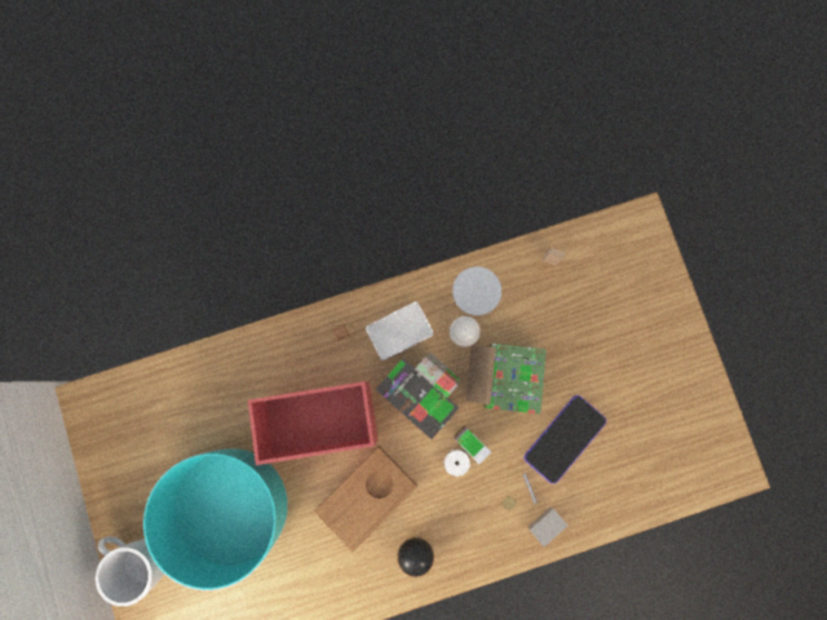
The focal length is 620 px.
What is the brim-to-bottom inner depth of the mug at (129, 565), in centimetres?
~8.4 cm.
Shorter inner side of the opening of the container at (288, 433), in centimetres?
~9.9 cm.
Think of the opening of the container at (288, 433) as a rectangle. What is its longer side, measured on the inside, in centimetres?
~19.1 cm.
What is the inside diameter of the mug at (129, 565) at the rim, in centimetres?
~8.6 cm.
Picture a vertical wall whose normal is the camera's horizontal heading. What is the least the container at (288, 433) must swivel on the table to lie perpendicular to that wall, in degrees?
~84 deg.
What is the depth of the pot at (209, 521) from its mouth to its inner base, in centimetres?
~11.6 cm.
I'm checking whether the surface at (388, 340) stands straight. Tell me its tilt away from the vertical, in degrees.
~90 deg.
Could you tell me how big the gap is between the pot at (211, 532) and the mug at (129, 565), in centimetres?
~2.3 cm.
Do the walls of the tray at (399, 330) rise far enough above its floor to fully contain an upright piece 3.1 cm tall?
No.
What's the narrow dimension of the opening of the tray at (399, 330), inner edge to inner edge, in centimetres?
~6.8 cm.
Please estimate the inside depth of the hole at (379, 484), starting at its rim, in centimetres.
~1.0 cm.
